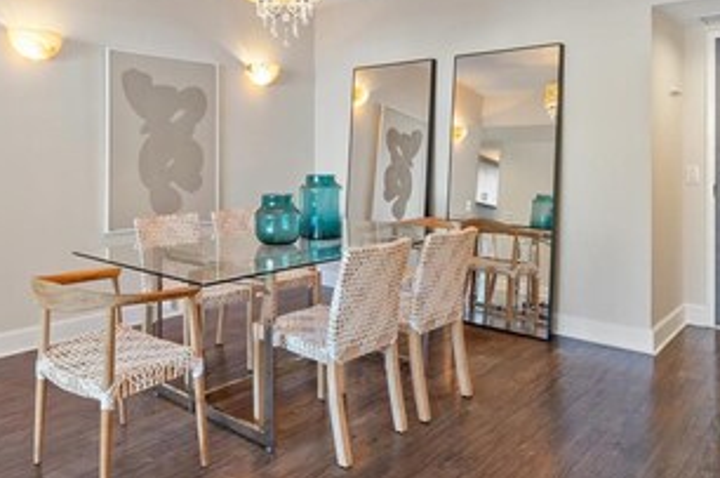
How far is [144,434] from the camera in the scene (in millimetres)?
2807

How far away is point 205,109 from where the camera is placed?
4662mm

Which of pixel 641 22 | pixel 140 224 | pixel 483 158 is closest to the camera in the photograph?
pixel 140 224

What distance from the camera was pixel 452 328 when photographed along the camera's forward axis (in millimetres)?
3393

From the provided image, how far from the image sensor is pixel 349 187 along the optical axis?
5.50 meters

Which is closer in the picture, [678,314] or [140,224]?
[140,224]

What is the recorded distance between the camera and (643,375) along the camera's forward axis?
12.8 ft

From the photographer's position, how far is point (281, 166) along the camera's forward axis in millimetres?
5420

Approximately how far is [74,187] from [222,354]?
4.92 ft

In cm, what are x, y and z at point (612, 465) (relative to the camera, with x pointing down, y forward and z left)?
(90, 280, -101)

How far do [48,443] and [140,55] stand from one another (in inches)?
106

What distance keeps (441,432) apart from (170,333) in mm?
2085

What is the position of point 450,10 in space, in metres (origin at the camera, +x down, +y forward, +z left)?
(-1.85, 4.81, -0.70)

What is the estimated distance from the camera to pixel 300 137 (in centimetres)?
557

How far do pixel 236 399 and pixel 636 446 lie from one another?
73.0 inches

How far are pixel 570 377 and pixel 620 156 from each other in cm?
150

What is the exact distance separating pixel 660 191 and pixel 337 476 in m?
3.00

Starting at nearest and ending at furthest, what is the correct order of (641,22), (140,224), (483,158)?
(140,224) < (641,22) < (483,158)

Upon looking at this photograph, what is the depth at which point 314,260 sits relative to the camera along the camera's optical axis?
2.88m

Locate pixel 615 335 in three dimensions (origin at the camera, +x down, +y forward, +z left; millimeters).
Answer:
(595, 4399, -1647)

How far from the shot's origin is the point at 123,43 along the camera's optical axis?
4073 millimetres

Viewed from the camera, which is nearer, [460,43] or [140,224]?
[140,224]

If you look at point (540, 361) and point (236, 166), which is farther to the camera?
point (236, 166)
